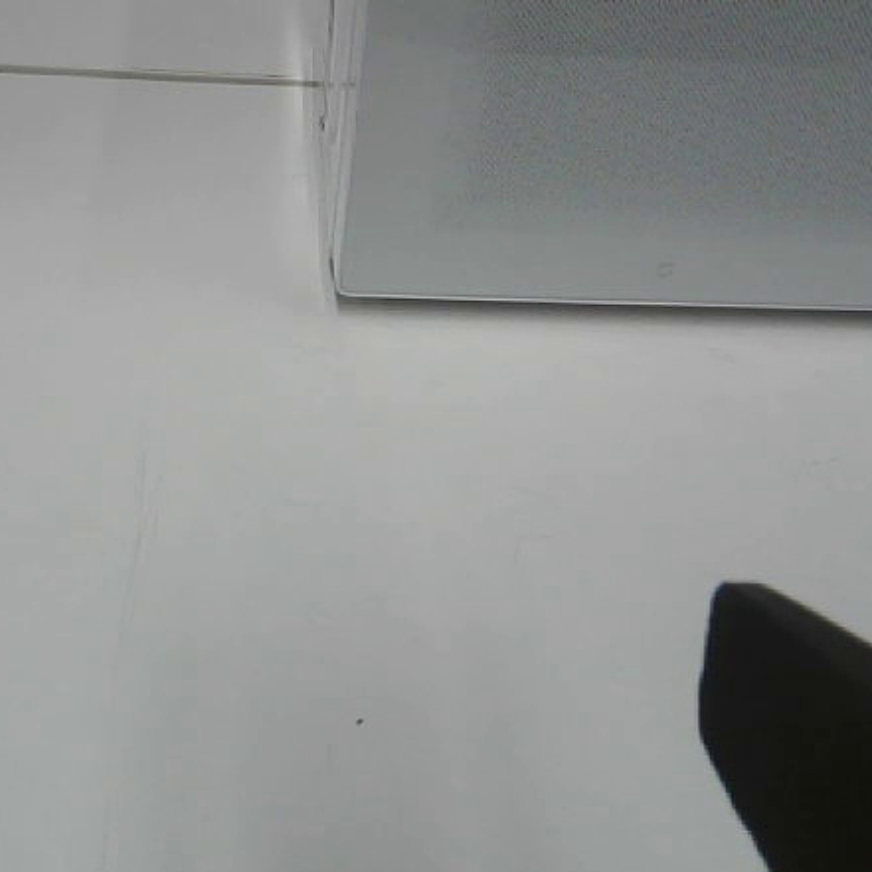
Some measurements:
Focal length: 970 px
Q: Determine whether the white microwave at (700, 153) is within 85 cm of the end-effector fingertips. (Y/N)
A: Y.
